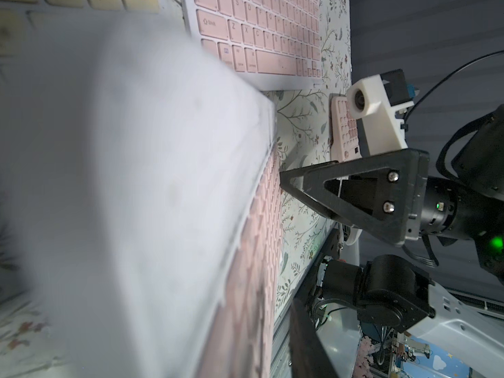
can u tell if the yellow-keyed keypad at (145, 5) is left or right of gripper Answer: left
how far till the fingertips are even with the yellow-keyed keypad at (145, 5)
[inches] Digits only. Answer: 4
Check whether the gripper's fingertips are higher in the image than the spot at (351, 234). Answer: no
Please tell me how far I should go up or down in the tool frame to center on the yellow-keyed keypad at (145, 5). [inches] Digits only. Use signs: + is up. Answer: 4
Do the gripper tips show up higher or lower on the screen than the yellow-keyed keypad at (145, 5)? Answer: lower
